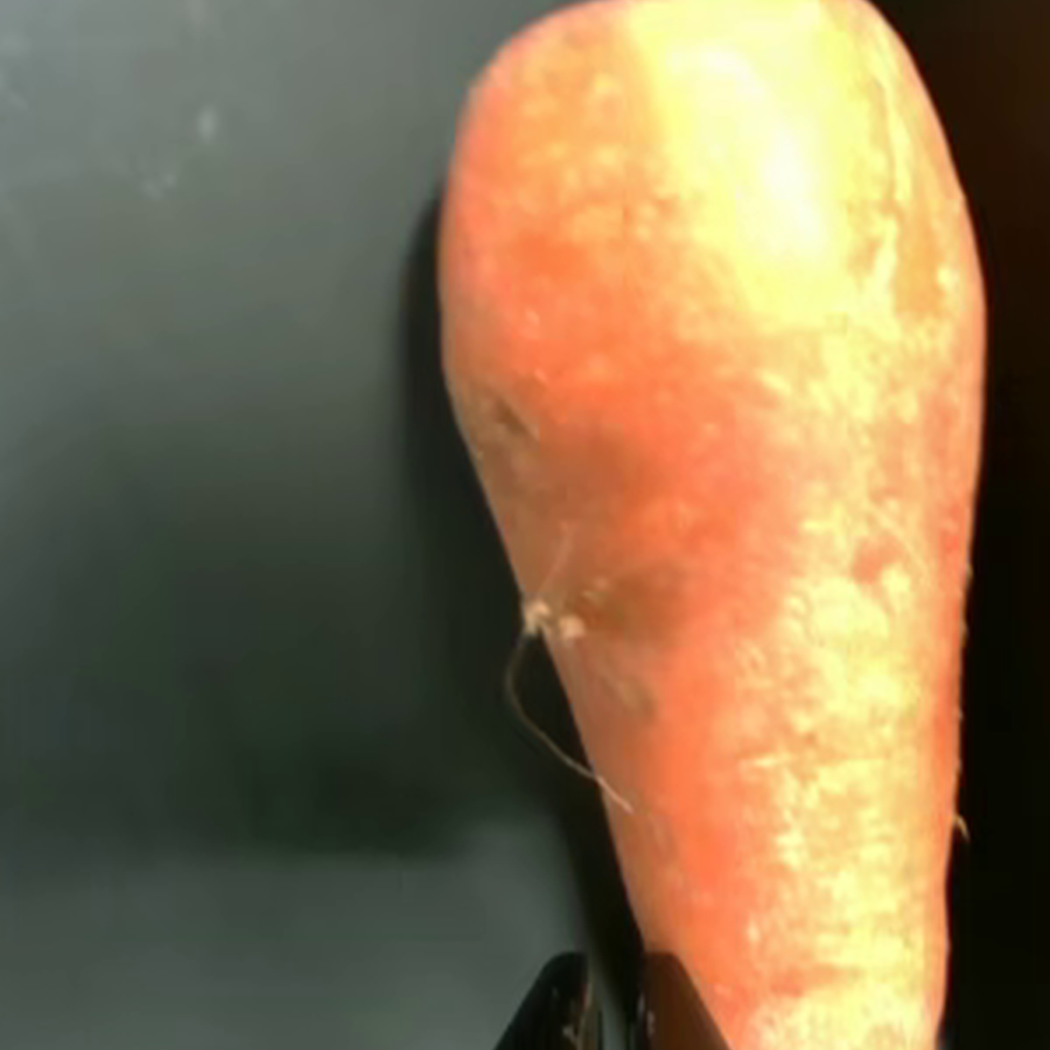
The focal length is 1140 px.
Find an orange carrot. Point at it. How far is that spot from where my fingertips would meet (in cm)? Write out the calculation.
Where the fingertips would meet: at (613, 1011), depth ~ 9.5 cm
Orange carrot: at (712, 271), depth ~ 7.4 cm
Ahead = object depth - fingertip depth = 7.4 - 9.5 = -2.1 cm
Right of the fingertips ~ 0.7 cm
Down from the fingertips ~ -5.6 cm
Total distance = sqrt(ahead**2 + right**2 + down**2) = sqrt((-2.1)**2 + 0.7**2 + (-5.6)**2) = 6.0 cm
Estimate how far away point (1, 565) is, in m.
0.09
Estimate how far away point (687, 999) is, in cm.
8.2
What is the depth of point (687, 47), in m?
0.07
